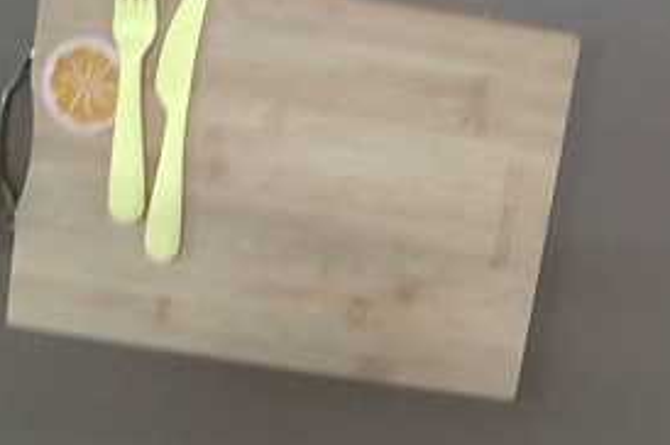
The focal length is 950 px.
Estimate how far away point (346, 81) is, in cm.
58.1
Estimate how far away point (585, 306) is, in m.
0.621
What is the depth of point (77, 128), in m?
0.579
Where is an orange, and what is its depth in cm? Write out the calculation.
Position in the image: (79, 81)
Opposite edges: (80, 37), (80, 130)
Size in pixels = 130 - 37 = 93 px
Actual size ≈ 5.7 cm
Depth = focal length * actual size / size in pixels = 950 * 5.7 / 93 = 58.2 cm
